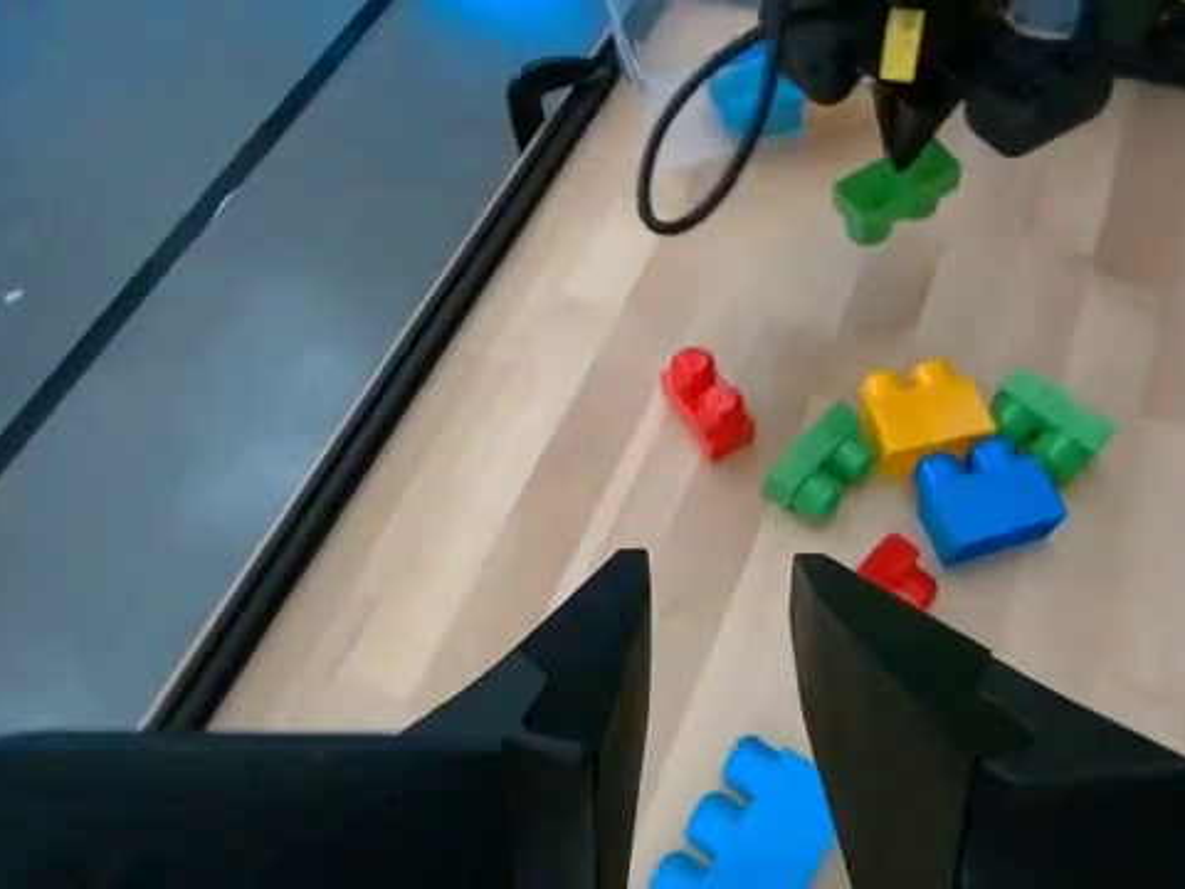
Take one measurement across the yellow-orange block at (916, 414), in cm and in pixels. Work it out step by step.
Physical size ≈ 6.8 cm
Edges: (868, 431), (977, 393)
Apparent size = √((977 - 868)² + (431 - 393)²) = 115 px
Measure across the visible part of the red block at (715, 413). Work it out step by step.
Physical size ≈ 6.7 cm
Edges: (678, 354), (737, 448)
Apparent size = √((737 - 678)² + (448 - 354)²) = 111 px
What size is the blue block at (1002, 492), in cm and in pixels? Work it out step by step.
Physical size ≈ 7.1 cm
Edges: (919, 516), (1049, 479)
Apparent size = √((1049 - 919)² + (516 - 479)²) = 135 px
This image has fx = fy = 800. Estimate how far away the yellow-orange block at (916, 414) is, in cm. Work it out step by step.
Distance = focal length × physical size / apparent size = 800 × 6.8 / 115 = 47.3 cm
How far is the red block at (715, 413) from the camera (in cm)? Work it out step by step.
Distance = focal length × physical size / apparent size = 800 × 6.7 / 111 = 48.3 cm
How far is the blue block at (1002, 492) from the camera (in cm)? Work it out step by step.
Distance = focal length × physical size / apparent size = 800 × 7.1 / 135 = 42.1 cm
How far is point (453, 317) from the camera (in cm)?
54.6
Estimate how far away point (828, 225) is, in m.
0.569
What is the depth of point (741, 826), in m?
0.371
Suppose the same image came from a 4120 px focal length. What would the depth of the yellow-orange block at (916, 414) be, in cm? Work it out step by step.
Distance = focal length × physical size / apparent size = 4120 × 6.8 / 115 = 243.6 cm
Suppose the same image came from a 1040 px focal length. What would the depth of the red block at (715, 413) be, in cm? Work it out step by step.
Distance = focal length × physical size / apparent size = 1040 × 6.7 / 111 = 62.8 cm
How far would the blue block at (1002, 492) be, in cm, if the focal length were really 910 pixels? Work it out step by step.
Distance = focal length × physical size / apparent size = 910 × 7.1 / 135 = 47.9 cm
